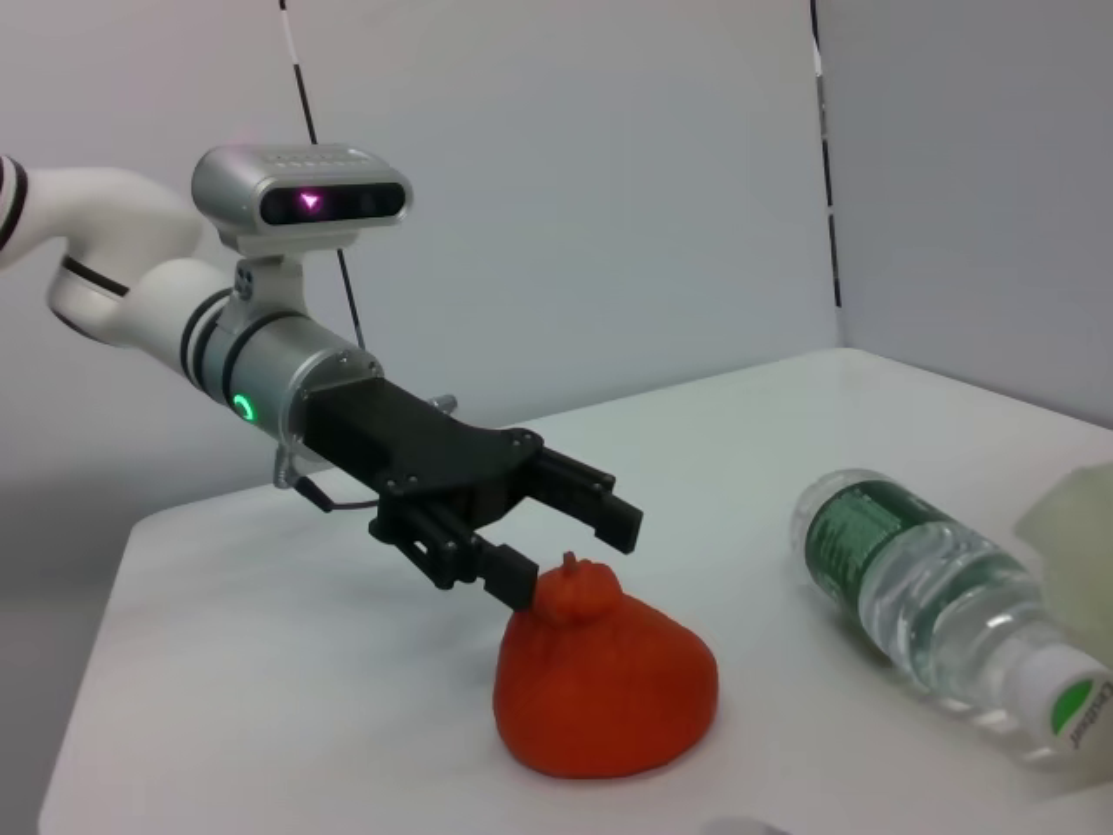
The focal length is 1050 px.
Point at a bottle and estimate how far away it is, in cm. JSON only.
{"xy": [933, 592], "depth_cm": 38.9}
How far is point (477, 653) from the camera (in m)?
0.509
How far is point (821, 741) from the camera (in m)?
0.402
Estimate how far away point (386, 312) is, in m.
0.831
